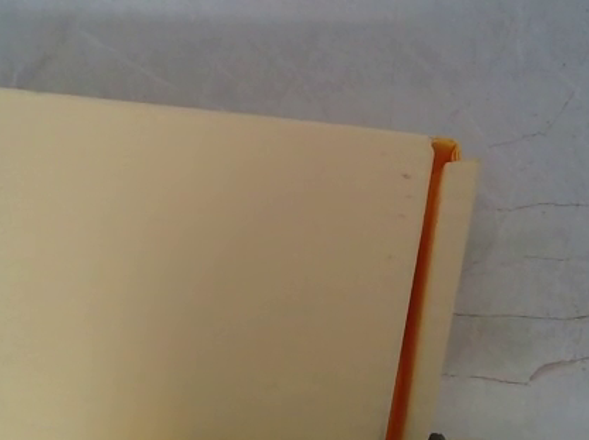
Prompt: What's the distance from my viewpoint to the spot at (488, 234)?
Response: 13.4 centimetres

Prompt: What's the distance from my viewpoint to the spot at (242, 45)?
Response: 15.0 centimetres

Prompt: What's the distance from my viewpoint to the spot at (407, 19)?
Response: 14.0 centimetres

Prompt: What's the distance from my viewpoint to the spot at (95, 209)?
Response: 10.2 centimetres

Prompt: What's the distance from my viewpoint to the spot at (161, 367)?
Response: 9.5 centimetres

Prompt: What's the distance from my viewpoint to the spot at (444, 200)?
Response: 9.4 centimetres

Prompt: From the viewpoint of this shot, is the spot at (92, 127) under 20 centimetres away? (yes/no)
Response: yes

